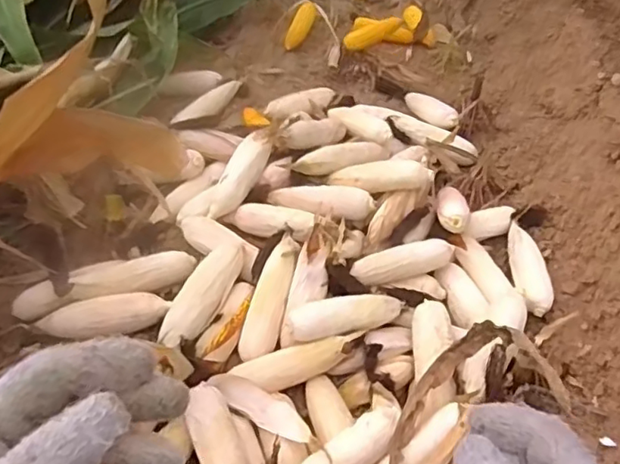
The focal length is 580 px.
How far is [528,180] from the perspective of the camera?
3.930ft

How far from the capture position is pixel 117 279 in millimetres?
964

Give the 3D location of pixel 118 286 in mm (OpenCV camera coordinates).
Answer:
(-306, 86, 961)

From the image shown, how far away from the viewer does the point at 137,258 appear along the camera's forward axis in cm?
97.5

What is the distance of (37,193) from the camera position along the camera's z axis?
1.047 m

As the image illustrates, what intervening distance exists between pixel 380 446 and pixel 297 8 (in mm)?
1280

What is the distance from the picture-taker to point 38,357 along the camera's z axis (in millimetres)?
294

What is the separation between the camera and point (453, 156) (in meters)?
1.203

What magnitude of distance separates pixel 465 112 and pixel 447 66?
12.64 inches

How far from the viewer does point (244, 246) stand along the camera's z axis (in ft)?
3.314

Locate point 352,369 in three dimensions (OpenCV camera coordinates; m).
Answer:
(0.066, 0.213, 0.898)

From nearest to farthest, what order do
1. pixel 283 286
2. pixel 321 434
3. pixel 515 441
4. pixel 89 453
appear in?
pixel 89 453 → pixel 515 441 → pixel 321 434 → pixel 283 286

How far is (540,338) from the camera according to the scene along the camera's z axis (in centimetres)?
93.3

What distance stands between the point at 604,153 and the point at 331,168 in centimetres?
56.6

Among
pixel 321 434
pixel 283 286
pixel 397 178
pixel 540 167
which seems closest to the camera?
pixel 321 434

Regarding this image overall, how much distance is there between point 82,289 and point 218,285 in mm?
225

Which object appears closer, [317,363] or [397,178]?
[317,363]

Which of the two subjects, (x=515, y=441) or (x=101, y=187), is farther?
(x=101, y=187)

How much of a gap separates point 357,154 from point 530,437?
88.3cm

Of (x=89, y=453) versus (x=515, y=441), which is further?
(x=515, y=441)

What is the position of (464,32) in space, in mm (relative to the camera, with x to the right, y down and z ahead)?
(439, -567, 1608)

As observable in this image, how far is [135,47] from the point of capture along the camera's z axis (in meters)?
1.307

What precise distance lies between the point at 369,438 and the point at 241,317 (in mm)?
294
